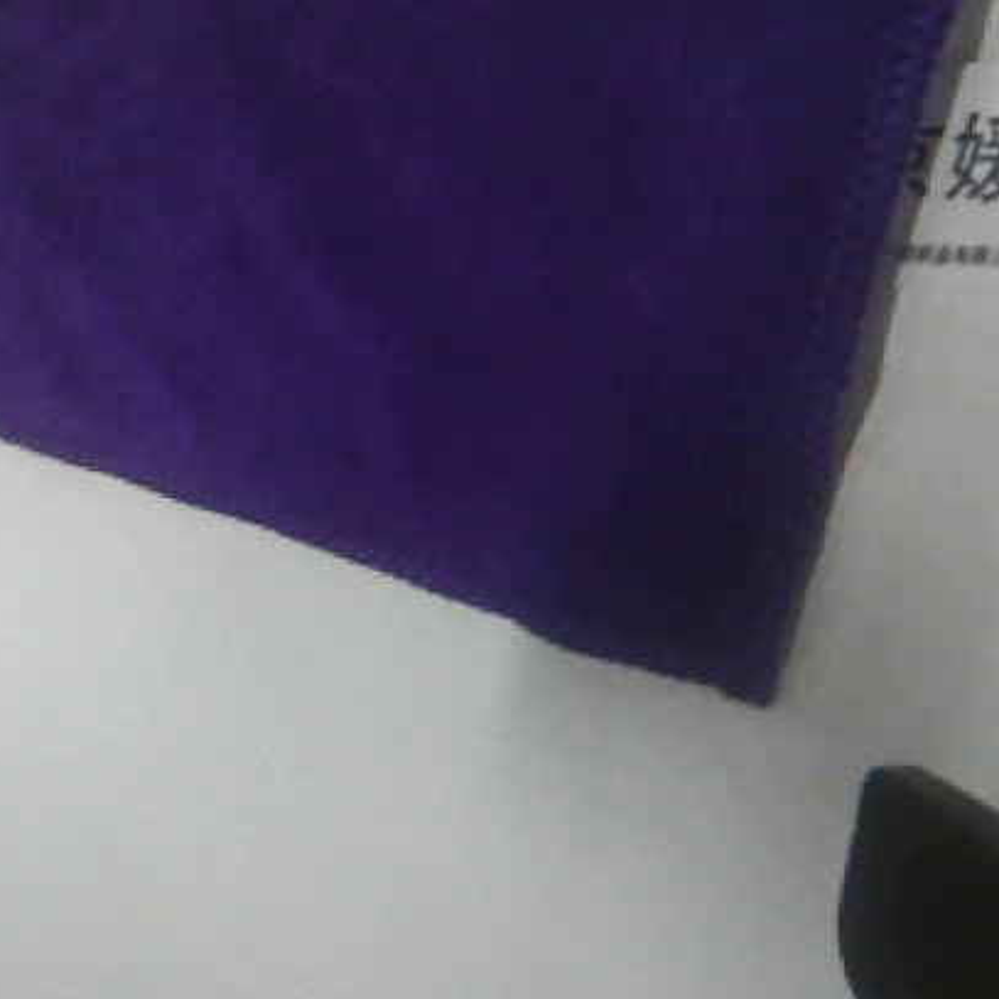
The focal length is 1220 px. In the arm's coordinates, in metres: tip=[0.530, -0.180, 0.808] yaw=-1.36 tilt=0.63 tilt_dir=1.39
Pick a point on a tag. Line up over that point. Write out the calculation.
Tag: pixel (997, 182)
Spot straight below the gripper: (582, 741)
Offset right in the picture ≈ 0.044 m
Offset up in the picture ≈ 0.068 m
Picture right, in the arm's axes = (cos(yaw), sin(yaw)) = (cos(-1.36), sin(-1.36)) = (0.209, -0.978)
Picture up, in the arm's axes = (-sin(yaw), cos(yaw)) = (0.978, 0.209)
Move = offset right × picture right + offset up × picture up = 0.044 × (0.209, -0.978) + 0.068 × (0.978, 0.209) = (0.076, -0.029) m
Target = tip + move = (0.530, -0.180) + (0.076, -0.029) = (0.606, -0.209) m
Distance to move = √(0.076² + (-0.029)²) = 0.081 m
Lined up already (within 0.02 m)? 0.081 ≥ 0.02, so no
